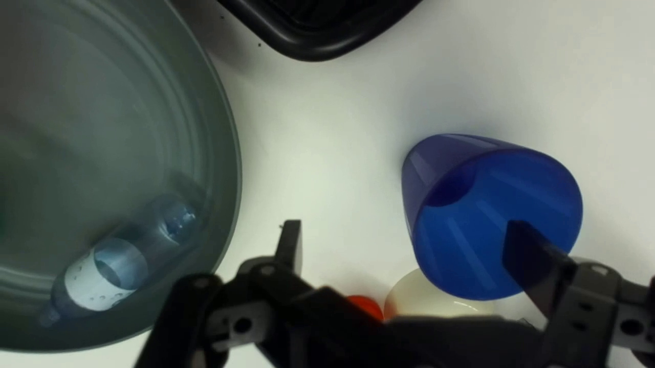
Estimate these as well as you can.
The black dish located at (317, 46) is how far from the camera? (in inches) 7.4 inches.
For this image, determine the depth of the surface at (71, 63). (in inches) 8.3 inches.
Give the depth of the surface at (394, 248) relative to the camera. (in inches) 10.7 inches.
